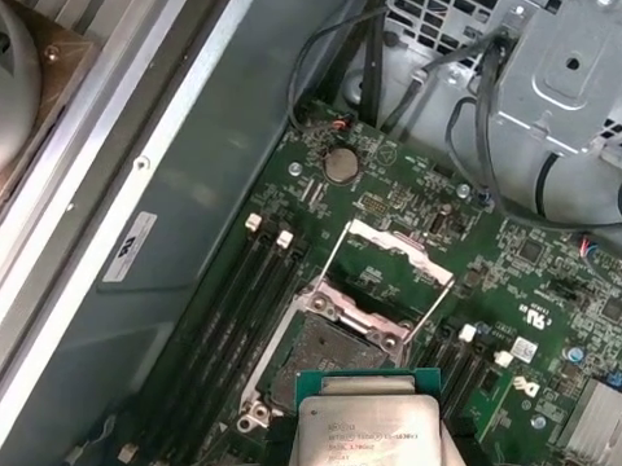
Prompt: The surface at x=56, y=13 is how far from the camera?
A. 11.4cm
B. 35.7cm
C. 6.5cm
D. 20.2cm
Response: B

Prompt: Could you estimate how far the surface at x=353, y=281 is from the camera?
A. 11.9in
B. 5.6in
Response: A

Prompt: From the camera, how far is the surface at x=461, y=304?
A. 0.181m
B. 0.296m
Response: B

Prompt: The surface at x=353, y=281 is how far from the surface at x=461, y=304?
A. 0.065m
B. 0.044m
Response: A

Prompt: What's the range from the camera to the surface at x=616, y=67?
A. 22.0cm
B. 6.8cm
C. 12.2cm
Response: A

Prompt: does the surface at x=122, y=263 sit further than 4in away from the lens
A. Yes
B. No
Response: A

